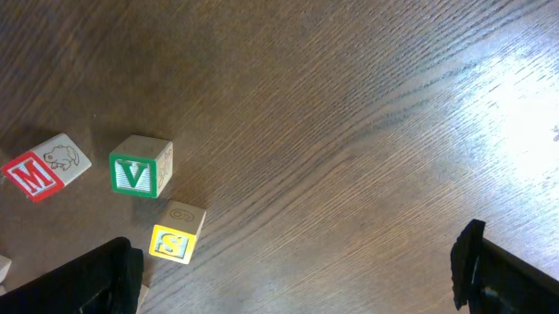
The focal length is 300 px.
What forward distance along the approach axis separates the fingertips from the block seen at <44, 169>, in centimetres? 9.6
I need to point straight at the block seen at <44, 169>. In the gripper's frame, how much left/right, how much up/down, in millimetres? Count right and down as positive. (-154, 22)
